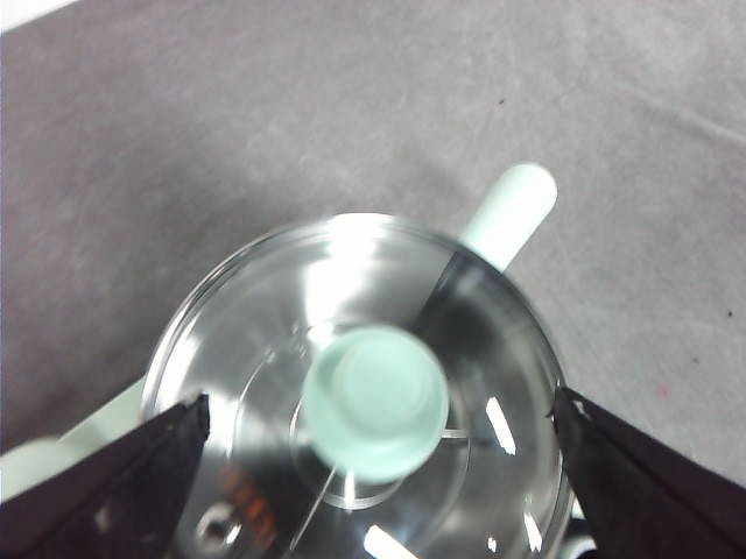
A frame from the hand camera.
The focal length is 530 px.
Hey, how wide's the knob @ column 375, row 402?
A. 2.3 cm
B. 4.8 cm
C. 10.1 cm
B
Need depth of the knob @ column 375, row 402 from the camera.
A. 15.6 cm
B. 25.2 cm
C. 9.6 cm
A
